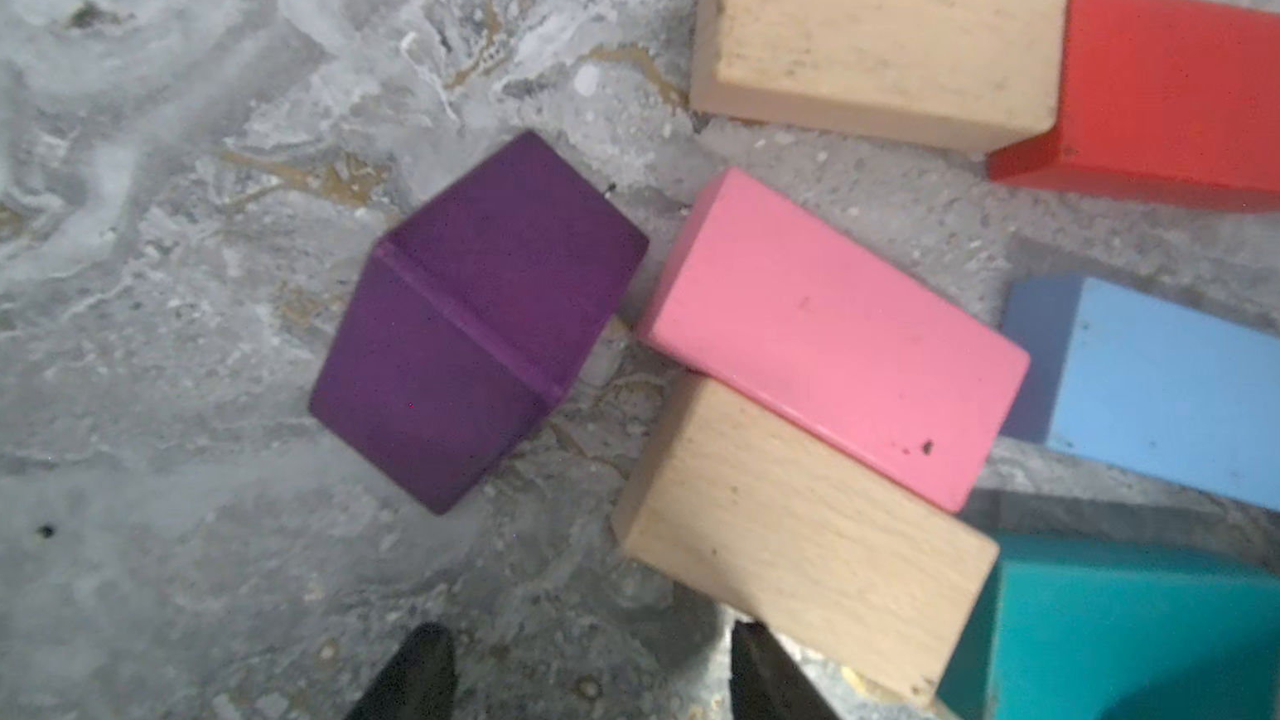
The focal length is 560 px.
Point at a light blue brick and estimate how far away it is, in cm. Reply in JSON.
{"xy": [1197, 398], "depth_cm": 9.8}
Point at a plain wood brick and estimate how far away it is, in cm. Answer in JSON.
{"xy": [801, 533], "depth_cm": 8.7}
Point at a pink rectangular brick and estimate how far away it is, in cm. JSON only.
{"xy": [836, 335], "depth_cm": 8.7}
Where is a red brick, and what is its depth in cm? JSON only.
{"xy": [1205, 94], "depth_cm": 9.6}
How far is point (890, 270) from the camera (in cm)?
8.9
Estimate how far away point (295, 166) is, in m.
0.093
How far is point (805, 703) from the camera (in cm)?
7.4
